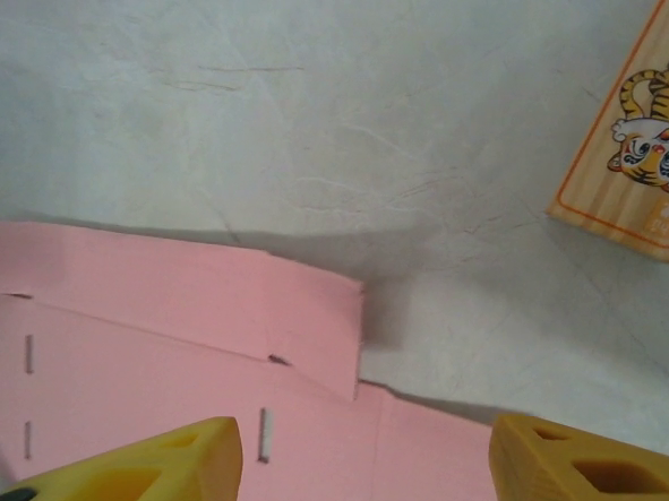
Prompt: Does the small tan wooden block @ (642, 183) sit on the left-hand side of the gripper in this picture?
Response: no

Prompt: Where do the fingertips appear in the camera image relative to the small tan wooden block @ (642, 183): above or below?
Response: below

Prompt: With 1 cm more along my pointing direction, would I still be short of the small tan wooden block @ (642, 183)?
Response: yes

